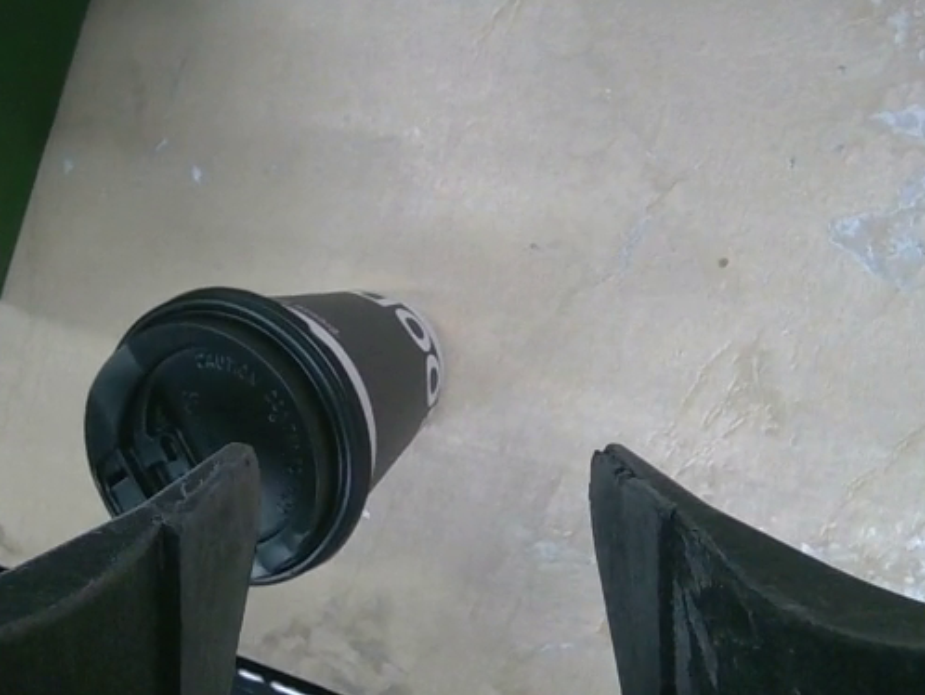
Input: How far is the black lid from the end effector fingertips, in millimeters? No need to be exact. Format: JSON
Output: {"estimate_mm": 99}
